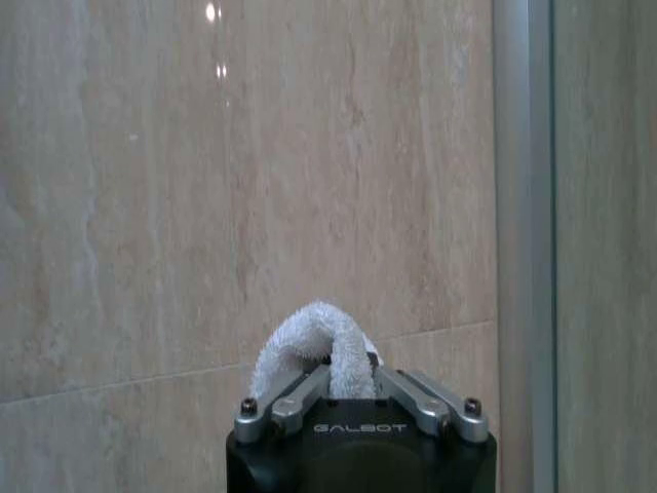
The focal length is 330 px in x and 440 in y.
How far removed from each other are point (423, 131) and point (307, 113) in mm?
110

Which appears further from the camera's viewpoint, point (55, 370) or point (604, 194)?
point (604, 194)

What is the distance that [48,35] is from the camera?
0.828ft

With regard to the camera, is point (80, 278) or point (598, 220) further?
point (598, 220)

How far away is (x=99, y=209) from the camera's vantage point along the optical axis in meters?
0.263

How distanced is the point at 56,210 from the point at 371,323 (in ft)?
0.877

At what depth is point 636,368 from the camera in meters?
0.377

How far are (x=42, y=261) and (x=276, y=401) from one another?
0.765 feet

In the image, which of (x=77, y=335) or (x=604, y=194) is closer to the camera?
(x=77, y=335)

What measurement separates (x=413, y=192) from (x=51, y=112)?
0.301 m

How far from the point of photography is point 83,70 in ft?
0.845

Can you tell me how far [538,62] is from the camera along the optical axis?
0.293 meters

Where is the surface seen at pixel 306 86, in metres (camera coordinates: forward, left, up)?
(0.292, 0.022, 0.107)

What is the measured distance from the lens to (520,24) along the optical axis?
11.76 inches

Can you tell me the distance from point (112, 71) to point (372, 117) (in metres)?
0.215

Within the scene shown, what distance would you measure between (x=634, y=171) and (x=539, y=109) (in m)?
0.166

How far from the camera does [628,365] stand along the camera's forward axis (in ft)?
1.228

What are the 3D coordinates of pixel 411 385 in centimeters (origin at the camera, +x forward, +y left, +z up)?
(16.6, -4.0, -5.1)

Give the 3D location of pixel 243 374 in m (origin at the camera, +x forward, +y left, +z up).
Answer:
(0.291, 0.077, -0.082)

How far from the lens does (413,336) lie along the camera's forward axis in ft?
1.052

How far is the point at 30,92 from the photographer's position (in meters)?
0.251
